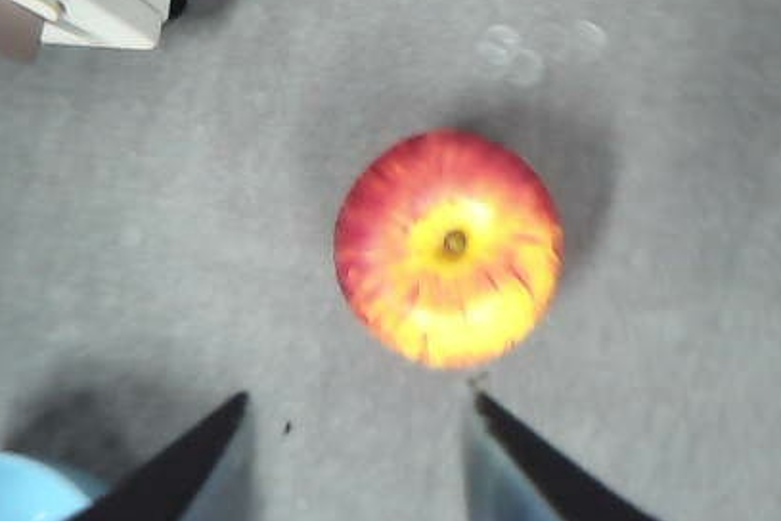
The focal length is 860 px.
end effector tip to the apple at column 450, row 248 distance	0.131 m.
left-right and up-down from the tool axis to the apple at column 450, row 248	Right by 0.026 m / down by 0.022 m.
